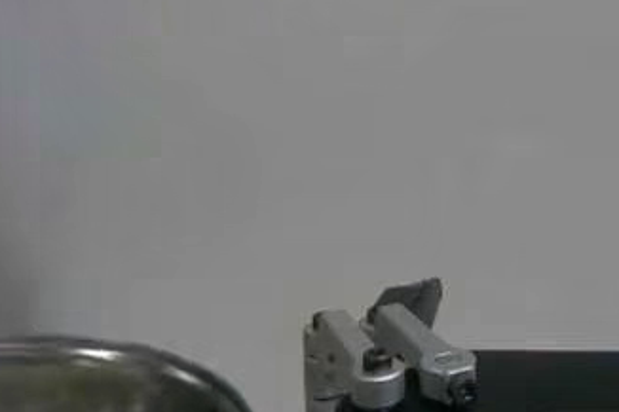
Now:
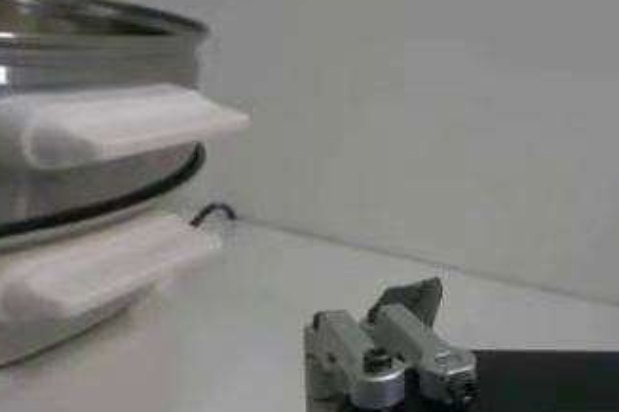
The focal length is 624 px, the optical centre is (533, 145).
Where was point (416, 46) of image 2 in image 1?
hidden
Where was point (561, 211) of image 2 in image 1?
out of view
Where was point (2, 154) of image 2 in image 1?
out of view
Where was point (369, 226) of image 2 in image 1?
out of view
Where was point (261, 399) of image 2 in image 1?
out of view
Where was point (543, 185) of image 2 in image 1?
out of view
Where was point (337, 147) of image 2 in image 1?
out of view
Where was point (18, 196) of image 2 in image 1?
out of view
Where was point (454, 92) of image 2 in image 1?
out of view
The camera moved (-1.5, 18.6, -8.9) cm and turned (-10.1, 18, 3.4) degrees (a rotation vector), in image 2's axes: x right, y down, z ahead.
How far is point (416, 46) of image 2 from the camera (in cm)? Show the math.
In image 1: hidden, so can't triangulate
Depth ~ 59.5 cm
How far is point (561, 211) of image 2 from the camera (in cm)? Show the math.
In image 1: out of view, so can't triangulate
Depth ~ 59.9 cm
